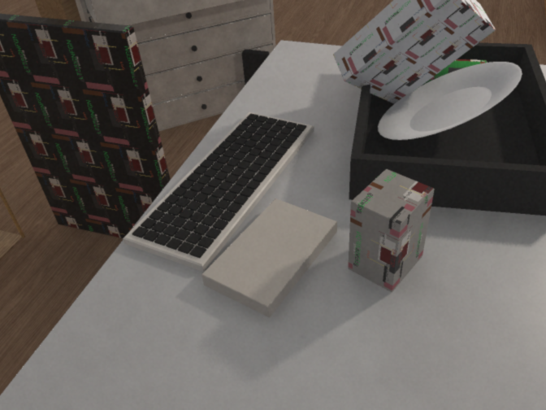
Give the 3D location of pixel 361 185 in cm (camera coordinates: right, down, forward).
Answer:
(12.7, -2.9, 75.3)

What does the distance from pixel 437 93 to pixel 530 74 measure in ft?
0.535

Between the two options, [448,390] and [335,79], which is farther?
[335,79]

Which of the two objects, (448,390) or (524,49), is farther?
(524,49)

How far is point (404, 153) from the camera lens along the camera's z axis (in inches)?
33.47

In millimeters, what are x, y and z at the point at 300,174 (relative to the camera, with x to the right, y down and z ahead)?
(43, -48, 830)

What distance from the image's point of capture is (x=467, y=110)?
806mm

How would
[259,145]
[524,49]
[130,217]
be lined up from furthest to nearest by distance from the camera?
[130,217] → [524,49] → [259,145]

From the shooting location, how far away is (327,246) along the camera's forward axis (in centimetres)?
70.6

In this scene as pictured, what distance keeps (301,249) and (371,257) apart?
0.095 meters

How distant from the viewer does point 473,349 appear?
57.1cm

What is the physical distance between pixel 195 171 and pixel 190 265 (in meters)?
0.191

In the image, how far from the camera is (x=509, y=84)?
0.778 metres

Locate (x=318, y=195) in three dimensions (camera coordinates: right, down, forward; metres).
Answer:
(0.068, -0.014, 0.787)

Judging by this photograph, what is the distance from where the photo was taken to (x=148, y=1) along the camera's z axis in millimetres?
2038

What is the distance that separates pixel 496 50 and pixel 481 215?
1.327 ft

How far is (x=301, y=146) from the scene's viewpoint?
88.4 cm

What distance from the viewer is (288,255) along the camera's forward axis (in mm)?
669

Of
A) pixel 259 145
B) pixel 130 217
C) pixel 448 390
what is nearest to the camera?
pixel 448 390

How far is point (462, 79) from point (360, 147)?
0.289 meters

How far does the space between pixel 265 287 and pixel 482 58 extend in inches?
25.91

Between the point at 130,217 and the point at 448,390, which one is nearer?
the point at 448,390

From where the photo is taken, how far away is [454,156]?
2.739ft
